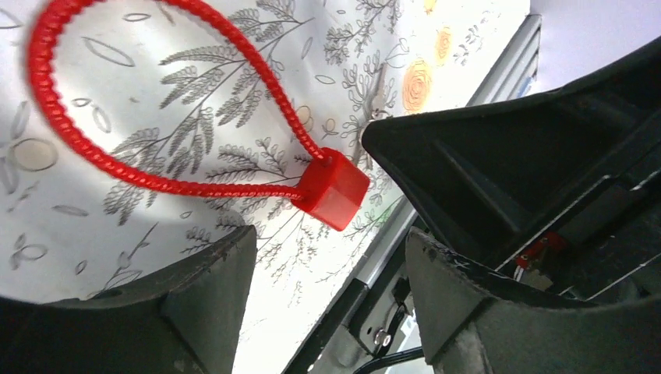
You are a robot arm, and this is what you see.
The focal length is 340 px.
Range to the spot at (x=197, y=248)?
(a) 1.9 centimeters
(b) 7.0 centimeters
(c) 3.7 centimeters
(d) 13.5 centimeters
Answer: d
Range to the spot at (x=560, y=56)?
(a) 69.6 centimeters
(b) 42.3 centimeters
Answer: b
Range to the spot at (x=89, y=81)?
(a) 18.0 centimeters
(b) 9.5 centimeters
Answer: b
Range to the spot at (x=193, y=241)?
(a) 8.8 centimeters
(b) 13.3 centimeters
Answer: b
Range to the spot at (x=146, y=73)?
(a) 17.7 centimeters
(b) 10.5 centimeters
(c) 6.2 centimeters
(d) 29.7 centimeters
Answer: b
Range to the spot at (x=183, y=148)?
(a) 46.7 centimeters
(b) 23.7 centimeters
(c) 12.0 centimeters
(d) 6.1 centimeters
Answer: c
